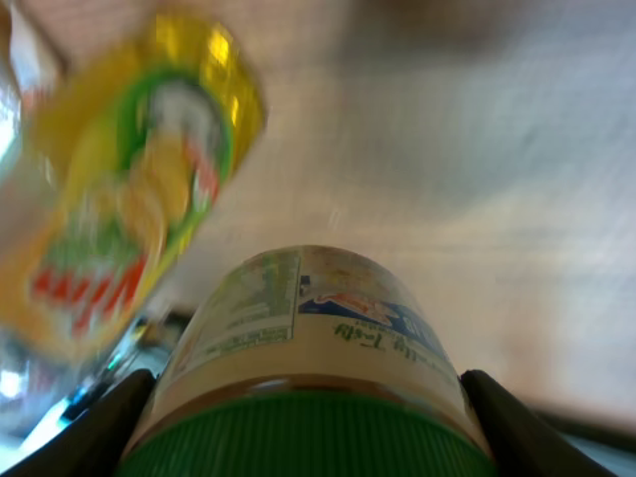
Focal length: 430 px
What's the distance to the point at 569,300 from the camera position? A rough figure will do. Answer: Maybe 19 centimetres.
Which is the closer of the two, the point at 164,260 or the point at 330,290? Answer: The point at 330,290 is in front.
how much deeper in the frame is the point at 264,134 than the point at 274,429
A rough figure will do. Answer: Close to 12 centimetres.
